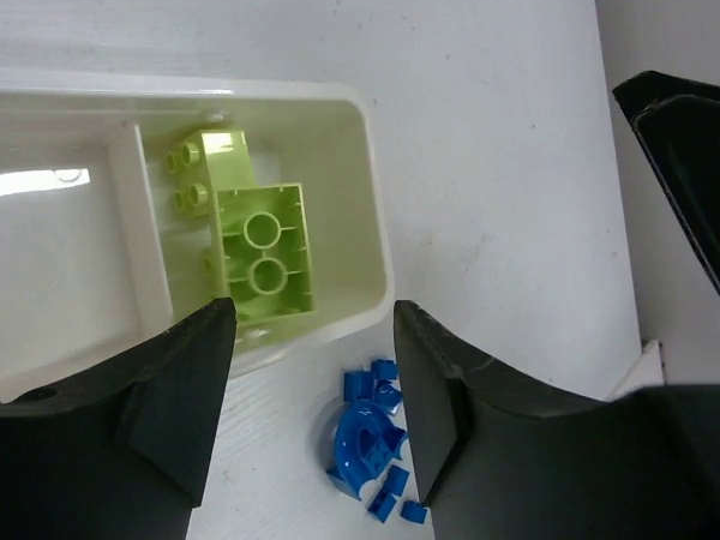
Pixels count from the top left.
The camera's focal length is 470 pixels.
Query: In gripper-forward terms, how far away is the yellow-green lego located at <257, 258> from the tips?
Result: The gripper's remaining advance to be level with the yellow-green lego located at <257, 258> is 3.0 centimetres.
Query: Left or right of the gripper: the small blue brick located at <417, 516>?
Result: Measured against the claw, the small blue brick located at <417, 516> lies right.
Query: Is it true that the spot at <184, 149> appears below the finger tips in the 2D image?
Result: No.
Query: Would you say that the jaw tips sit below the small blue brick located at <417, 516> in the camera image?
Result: No.
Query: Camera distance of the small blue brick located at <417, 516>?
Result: The estimated depth of the small blue brick located at <417, 516> from the camera is 29.8 centimetres.
